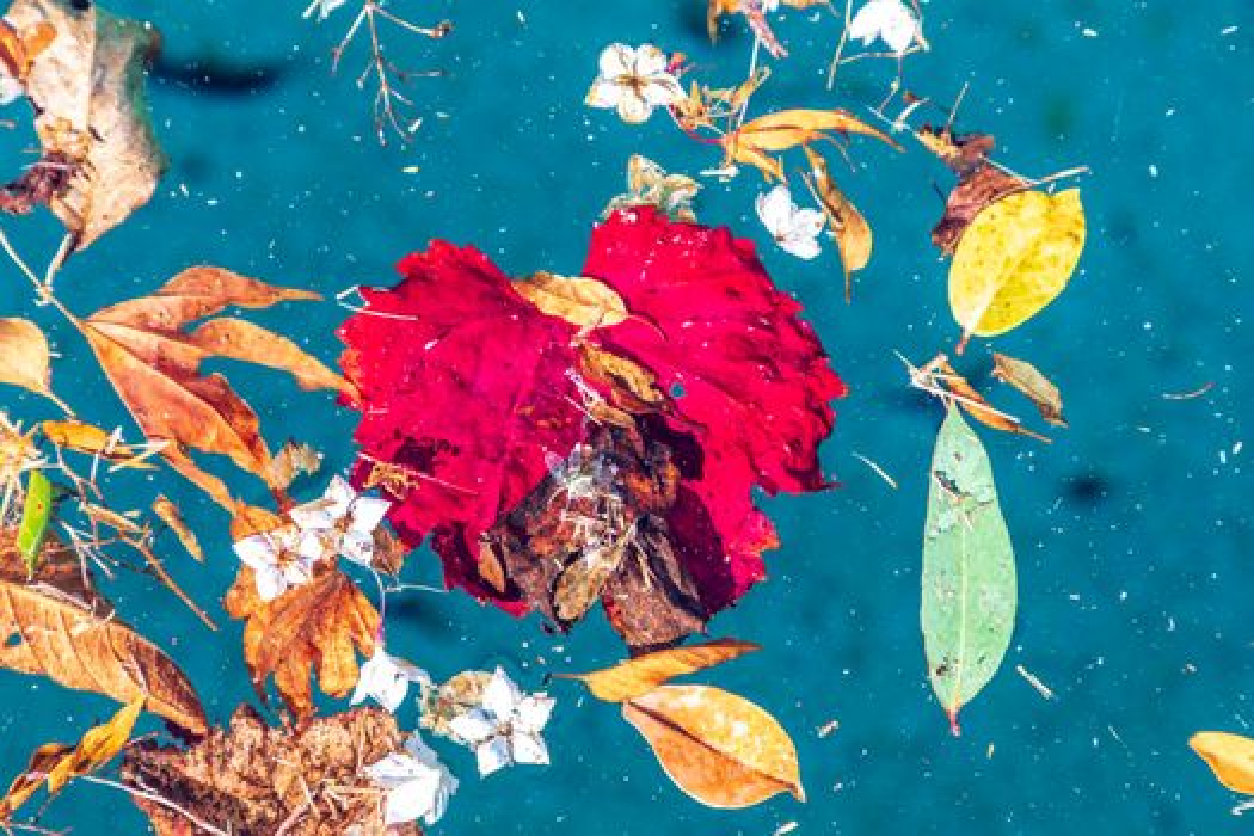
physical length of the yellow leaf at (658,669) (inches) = 2.1
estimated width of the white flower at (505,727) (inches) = 1.0
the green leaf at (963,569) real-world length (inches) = 3.3
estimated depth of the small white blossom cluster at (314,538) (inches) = 19.3
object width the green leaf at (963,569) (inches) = 0.9
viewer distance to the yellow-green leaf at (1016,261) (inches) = 19.1
